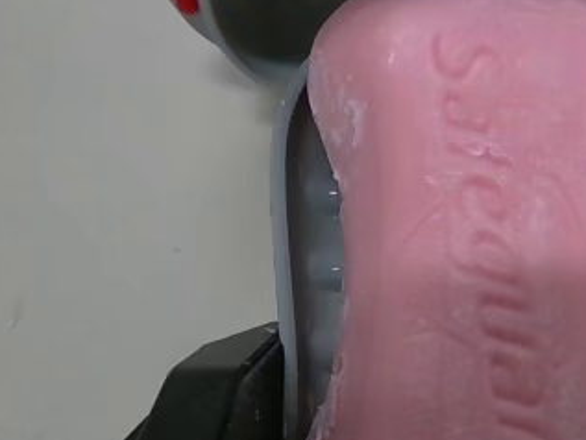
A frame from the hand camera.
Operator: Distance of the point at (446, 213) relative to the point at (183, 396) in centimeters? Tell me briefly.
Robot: ~3.4cm
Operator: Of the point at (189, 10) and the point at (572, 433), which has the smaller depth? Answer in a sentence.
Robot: The nearer one is the point at (572, 433).
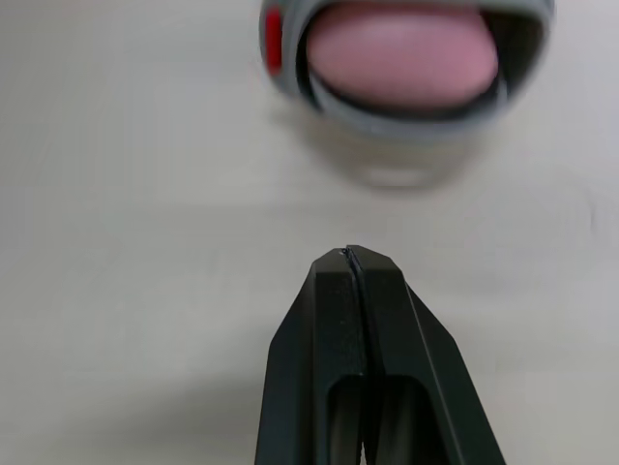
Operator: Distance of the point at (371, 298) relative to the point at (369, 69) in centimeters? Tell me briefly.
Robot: ~6.6cm
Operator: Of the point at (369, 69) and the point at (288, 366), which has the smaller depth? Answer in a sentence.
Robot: The nearer one is the point at (288, 366).
